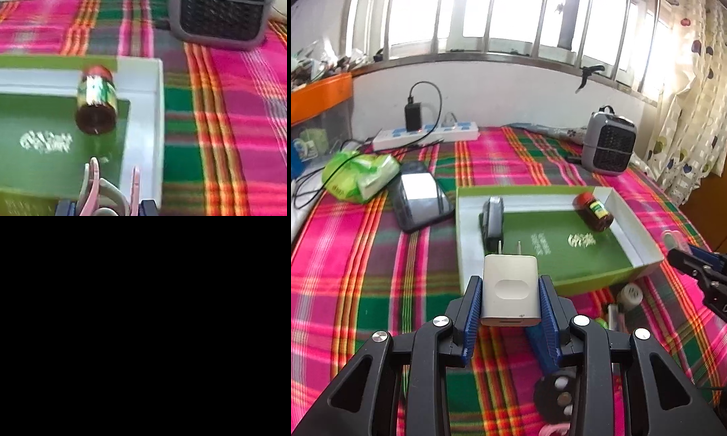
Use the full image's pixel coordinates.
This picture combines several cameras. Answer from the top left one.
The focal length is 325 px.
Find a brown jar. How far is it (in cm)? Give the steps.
Position in the image: (97, 103)
Edges: (77, 99), (117, 99)
Size in pixels = 117 - 77 = 40 px
Physical size: about 2.9 cm
Distance = focal length * physical size / size in pixels = 325 * 2.9 / 40 = 23.6 cm
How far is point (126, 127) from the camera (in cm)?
25.1
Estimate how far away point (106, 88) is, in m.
0.241
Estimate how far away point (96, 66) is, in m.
0.268
